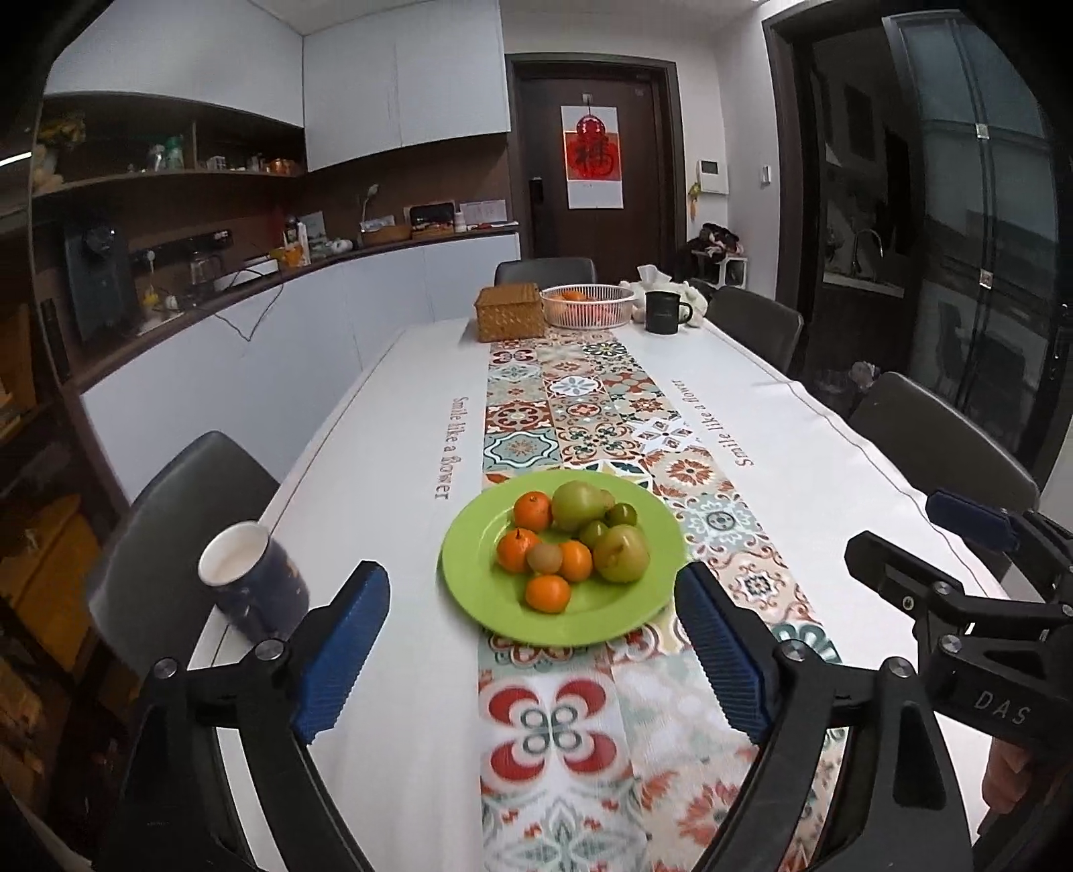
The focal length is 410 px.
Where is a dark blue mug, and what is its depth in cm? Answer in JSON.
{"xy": [262, 594], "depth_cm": 27.1}
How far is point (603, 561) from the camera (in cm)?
32.4
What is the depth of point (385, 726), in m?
0.240
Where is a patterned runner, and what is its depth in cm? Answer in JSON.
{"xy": [612, 758], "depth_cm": 21.5}
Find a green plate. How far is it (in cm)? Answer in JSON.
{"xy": [601, 610], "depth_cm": 31.0}
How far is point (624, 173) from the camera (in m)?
1.984
